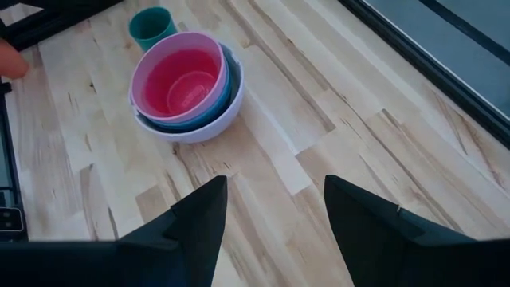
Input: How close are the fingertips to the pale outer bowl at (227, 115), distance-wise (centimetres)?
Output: about 27.5 centimetres
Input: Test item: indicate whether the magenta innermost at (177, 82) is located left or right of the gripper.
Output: left
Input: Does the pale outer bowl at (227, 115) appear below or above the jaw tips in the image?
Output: above
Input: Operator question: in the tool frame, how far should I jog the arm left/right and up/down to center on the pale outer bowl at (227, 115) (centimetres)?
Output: 4.9 centimetres left and 3.9 centimetres down
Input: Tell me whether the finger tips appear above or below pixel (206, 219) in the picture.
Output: above
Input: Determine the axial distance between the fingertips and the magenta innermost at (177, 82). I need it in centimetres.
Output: about 35.8 centimetres
